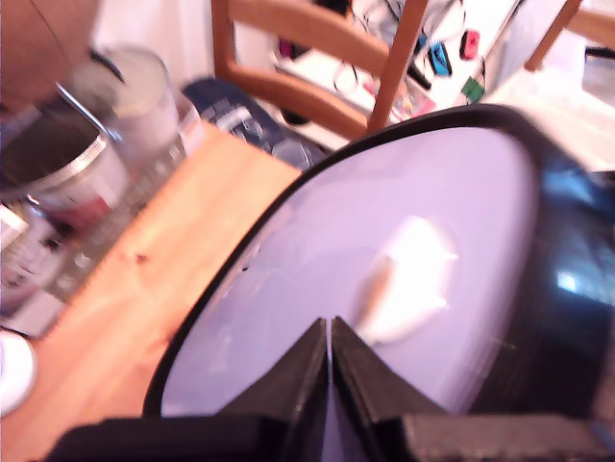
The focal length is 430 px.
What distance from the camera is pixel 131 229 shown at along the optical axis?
49.5cm

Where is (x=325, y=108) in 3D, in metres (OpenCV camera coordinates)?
(0.023, -0.203, 0.729)

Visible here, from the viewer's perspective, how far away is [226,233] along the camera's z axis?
1.644ft

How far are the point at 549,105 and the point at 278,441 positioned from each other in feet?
3.56

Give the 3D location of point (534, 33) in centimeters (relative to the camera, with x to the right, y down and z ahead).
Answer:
(70.4, -62.0, 137.9)

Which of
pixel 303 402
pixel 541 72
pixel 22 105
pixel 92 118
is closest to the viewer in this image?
pixel 303 402

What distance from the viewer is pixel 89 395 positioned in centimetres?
42.0

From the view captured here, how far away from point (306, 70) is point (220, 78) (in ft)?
1.11

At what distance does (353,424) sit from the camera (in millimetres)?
92

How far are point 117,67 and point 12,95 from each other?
18.7 centimetres

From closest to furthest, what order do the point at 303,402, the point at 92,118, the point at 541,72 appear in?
the point at 303,402 → the point at 92,118 → the point at 541,72

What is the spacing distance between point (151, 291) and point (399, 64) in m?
0.45

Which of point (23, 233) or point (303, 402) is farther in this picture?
point (23, 233)

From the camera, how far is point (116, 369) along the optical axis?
432mm

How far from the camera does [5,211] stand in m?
0.37

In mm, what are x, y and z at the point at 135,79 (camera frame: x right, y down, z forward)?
(-180, -153, 446)

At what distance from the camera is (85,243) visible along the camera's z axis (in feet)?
1.44

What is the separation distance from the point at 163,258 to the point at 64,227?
0.10 metres

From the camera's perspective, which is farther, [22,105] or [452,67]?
[452,67]

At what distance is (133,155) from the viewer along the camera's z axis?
0.46 meters

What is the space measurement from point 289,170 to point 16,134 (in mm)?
285

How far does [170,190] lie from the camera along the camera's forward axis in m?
0.52

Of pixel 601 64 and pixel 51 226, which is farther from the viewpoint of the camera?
pixel 601 64
